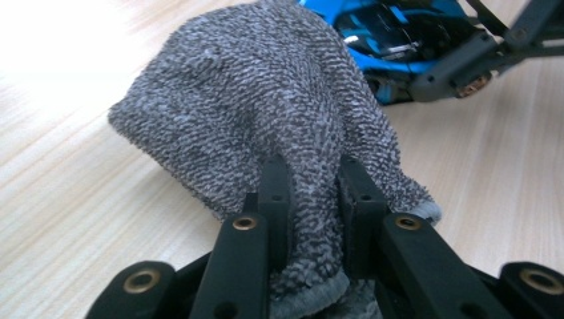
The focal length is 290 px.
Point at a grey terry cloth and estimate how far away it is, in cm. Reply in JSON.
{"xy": [249, 92], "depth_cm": 10.2}
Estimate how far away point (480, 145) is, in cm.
21.2
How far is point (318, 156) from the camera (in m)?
0.092
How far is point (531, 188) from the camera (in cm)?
19.9
